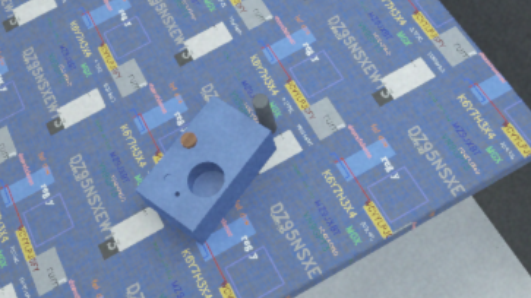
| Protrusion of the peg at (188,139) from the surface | 0.7 centimetres |
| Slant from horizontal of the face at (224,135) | 0 degrees |
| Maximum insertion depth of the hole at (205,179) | 3.2 centimetres |
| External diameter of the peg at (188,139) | 2.2 centimetres |
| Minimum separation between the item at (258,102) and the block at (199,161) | 0.8 centimetres |
